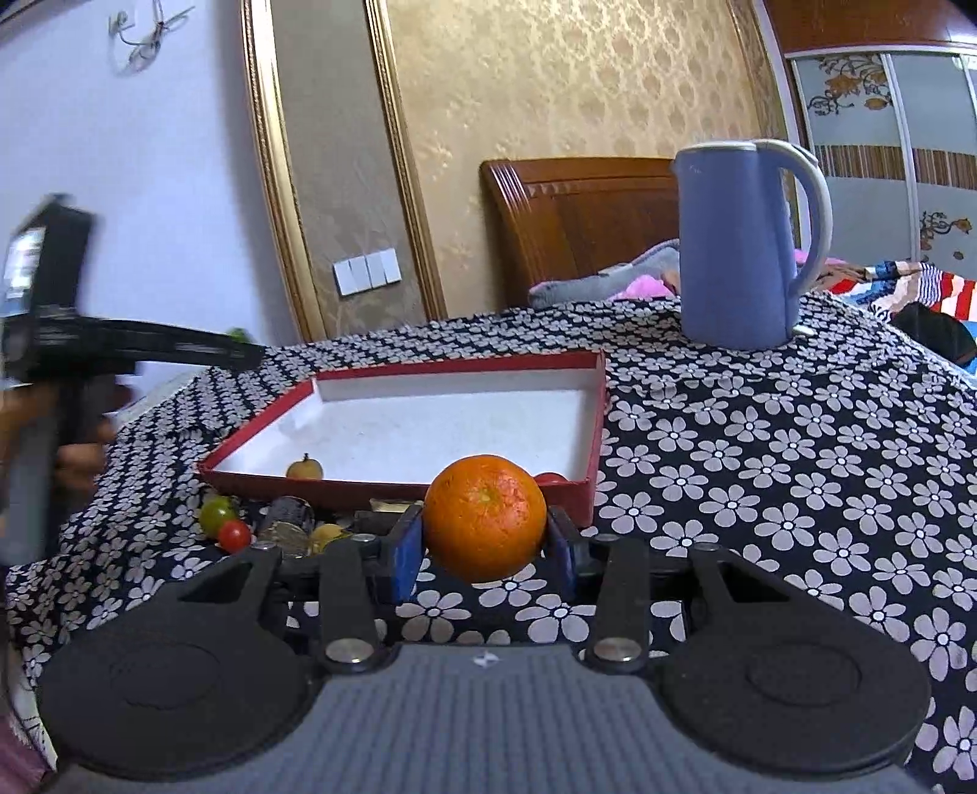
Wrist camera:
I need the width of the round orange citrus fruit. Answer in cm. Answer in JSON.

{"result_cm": 3.5}

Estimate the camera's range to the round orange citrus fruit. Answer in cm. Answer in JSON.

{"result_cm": 11.8}

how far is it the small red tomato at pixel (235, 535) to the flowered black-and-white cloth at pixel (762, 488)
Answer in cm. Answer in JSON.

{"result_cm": 34.2}

